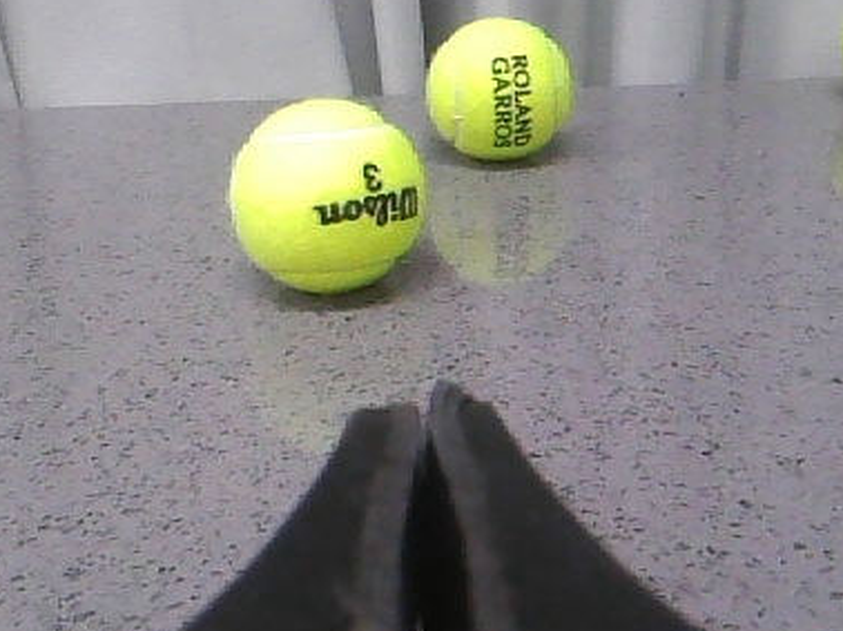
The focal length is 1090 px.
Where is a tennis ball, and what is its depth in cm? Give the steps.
Pixel: (326, 177)
Opposite edges: (257, 264), (393, 128)
Size in pixels = √((393 - 257)² + (264 - 128)²) = 192 px
Real size ≈ 6.6 cm
Depth = focal length × real size / size in pixels = 1090 × 6.6 / 192 = 37.5 cm
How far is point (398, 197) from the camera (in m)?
0.369
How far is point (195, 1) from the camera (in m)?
0.638
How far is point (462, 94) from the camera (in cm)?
50.6
